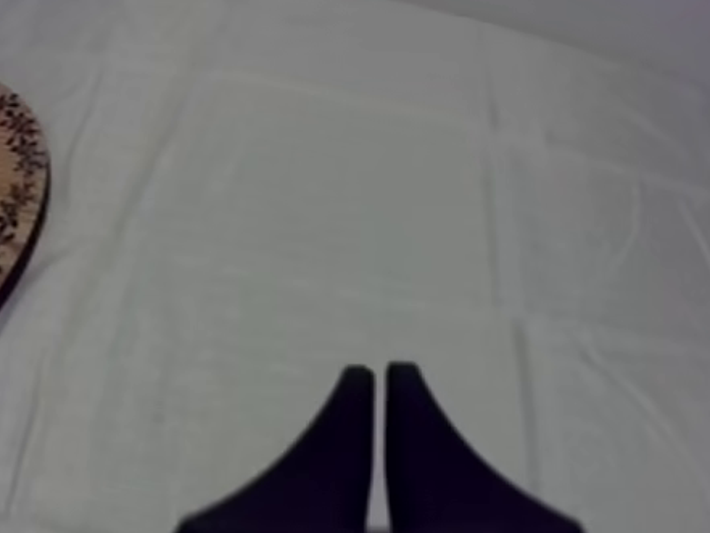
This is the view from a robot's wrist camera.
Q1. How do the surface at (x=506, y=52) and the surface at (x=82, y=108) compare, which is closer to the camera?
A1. The surface at (x=82, y=108).

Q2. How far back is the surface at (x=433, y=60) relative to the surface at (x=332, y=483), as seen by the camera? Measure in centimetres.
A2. 45.5 centimetres.

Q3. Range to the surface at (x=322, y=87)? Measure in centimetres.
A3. 47.1 centimetres.

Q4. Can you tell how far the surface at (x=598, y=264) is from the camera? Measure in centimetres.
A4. 39.0 centimetres.

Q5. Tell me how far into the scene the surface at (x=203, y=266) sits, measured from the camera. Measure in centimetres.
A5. 34.0 centimetres.

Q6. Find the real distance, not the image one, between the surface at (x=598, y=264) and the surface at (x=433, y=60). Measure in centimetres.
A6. 24.3 centimetres.

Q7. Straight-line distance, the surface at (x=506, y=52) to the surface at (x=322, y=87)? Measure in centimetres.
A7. 20.0 centimetres.

